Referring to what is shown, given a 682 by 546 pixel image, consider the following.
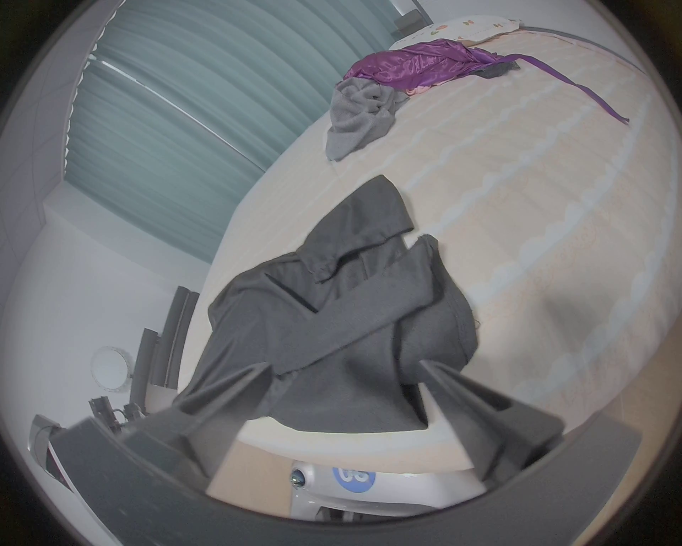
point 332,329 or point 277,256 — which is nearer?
point 332,329

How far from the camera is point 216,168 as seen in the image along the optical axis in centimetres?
134.0

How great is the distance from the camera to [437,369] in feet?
0.260

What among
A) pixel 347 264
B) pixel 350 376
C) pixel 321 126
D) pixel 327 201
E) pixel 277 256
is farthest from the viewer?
pixel 321 126

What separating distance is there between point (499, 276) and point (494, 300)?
0.72 inches

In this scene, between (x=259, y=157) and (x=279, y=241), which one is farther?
(x=259, y=157)

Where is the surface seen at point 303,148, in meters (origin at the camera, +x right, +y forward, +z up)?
(-0.161, 0.702, 0.539)

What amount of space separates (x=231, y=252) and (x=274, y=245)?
0.422 metres

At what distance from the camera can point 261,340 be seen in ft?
0.860

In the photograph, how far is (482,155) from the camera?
148 mm

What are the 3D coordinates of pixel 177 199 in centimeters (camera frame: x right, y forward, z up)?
(-172.1, 145.7, 76.4)

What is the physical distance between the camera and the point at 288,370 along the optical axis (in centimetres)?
18.7

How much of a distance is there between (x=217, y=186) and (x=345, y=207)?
1.896m

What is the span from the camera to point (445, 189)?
16.7cm

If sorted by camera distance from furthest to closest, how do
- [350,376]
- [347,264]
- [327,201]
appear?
[327,201]
[347,264]
[350,376]

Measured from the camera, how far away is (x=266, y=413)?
7.29 inches

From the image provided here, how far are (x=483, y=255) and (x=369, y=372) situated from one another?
12.8cm

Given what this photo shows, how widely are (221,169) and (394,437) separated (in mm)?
1991

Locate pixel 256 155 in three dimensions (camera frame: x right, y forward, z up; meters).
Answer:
(-0.723, 1.332, 1.003)

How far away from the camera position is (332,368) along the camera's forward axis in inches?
6.10

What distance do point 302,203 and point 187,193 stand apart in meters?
1.936

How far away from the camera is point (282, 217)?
434mm

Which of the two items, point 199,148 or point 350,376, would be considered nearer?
point 350,376
